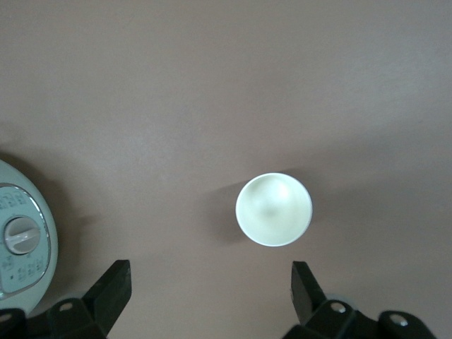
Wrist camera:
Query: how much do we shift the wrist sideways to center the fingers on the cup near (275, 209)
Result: Right 7.1 cm
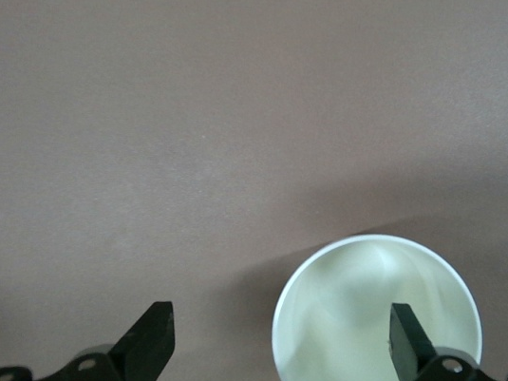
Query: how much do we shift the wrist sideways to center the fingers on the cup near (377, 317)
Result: Right 5.2 cm
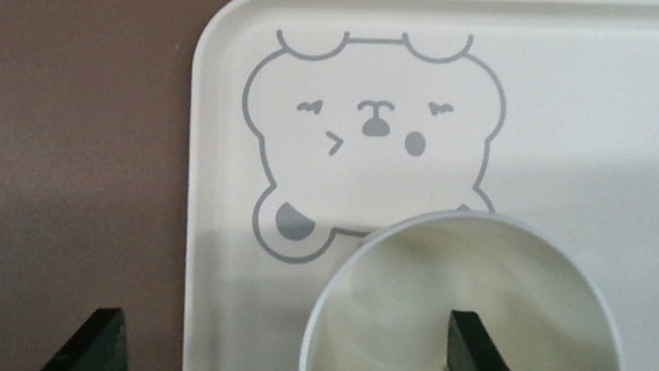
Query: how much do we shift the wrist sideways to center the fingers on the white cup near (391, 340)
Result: Right 3.7 cm
